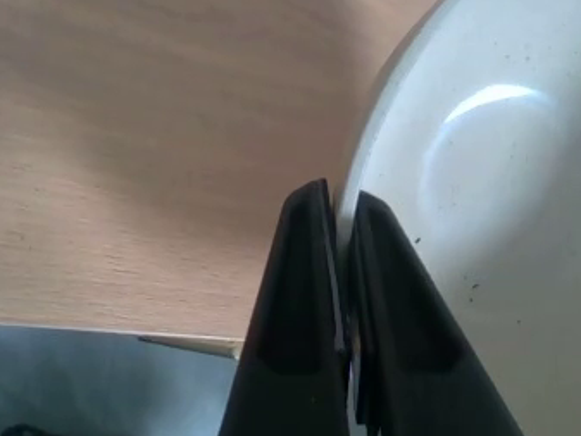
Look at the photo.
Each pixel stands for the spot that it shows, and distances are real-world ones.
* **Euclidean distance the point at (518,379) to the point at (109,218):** 146 millimeters
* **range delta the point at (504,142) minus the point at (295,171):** -46 millimeters
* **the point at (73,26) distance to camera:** 192 millimeters
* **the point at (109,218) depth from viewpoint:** 187 millimeters
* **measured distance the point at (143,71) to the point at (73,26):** 27 millimeters
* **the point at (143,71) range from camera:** 204 millimeters
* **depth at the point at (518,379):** 184 millimeters
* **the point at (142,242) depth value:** 192 millimeters
